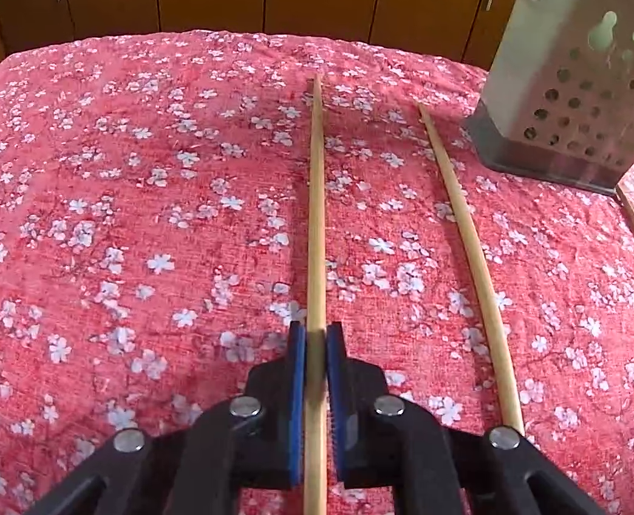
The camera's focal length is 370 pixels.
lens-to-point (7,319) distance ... 4.6 inches
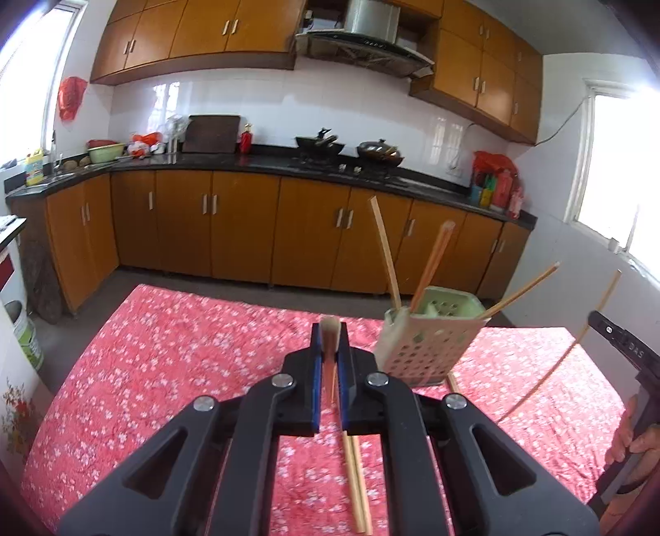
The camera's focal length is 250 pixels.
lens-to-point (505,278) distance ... 70.0 inches
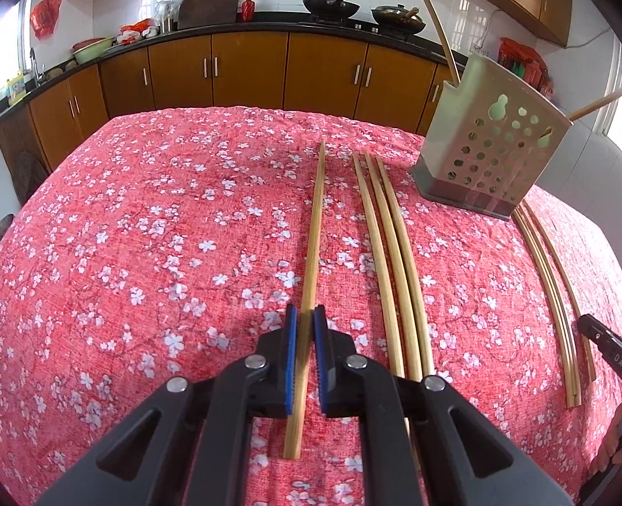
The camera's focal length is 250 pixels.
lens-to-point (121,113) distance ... 41.8 inches
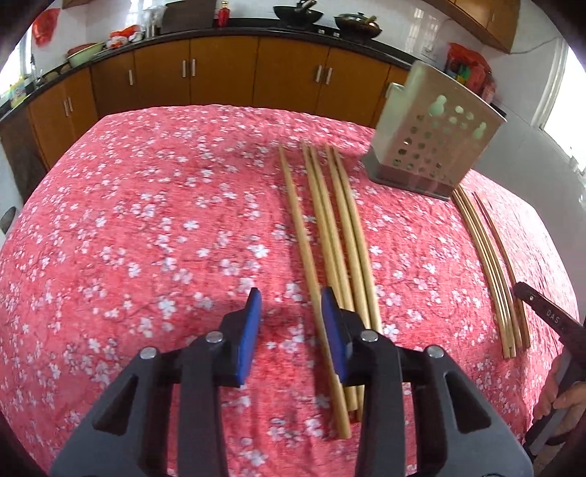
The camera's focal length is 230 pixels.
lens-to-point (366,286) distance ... 6.0 inches
